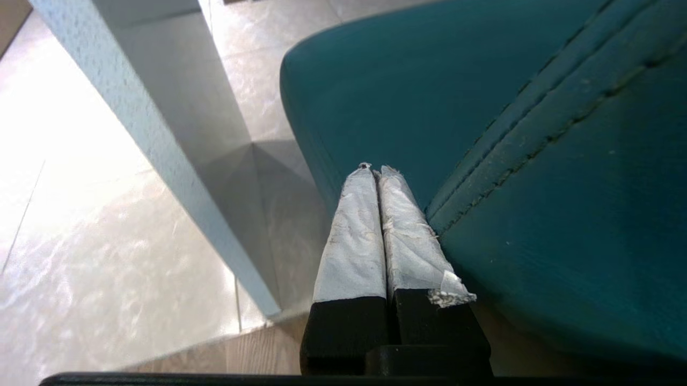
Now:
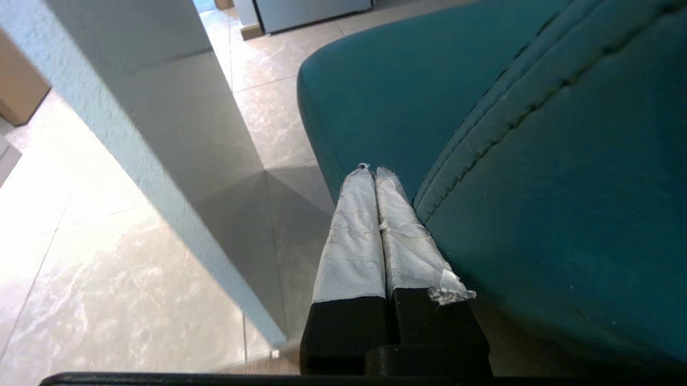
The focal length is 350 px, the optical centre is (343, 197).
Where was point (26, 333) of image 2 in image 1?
[6, 306]
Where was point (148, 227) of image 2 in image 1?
[132, 199]
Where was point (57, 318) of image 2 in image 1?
[39, 291]
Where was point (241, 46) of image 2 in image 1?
[222, 11]
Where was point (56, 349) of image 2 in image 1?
[40, 322]
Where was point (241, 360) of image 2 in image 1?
[236, 330]
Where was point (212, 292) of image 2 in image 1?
[203, 266]
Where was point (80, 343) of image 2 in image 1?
[66, 316]
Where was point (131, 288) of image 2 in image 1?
[117, 261]
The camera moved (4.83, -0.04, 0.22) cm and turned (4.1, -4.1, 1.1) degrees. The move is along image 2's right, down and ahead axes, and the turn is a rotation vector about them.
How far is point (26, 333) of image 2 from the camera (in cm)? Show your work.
Match in image 1: (6, 306)
Lens distortion: small
Without the rotation = (6, 306) rotated by (-4.1, 4.1, -1.1) degrees = (46, 332)
Shift in x = 46 - 26 = 20 px
Pixels from centre = 46 - 343 = -297 px
Depth = (focal length × move right - pixels from centre × move ahead) / shift = (350 × 4.83 - (-297) × 0.22) / 20 = (1690.5 - (-65.34)) / 20 = 1755.84 / 20 = 87.8 cm
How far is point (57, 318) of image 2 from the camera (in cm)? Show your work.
Match in image 1: (39, 291)
Lens distortion: small
Without the rotation = (39, 291) rotated by (-4.1, 4.1, -1.1) degrees = (76, 318)
Shift in x = 76 - 57 = 19 px
Pixels from centre = 76 - 343 = -267 px
Depth = (focal length × move right - pixels from centre × move ahead) / shift = (350 × 4.83 - (-267) × 0.22) / 19 = (1690.5 - (-58.74)) / 19 = 1749.24 / 19 = 92.1 cm
